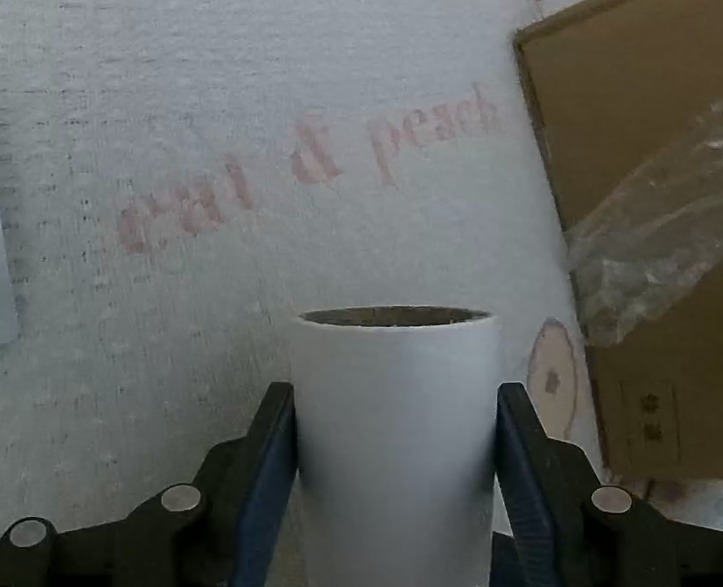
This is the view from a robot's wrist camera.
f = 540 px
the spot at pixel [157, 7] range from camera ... 127 mm
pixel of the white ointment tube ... not found
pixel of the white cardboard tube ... [398, 448]
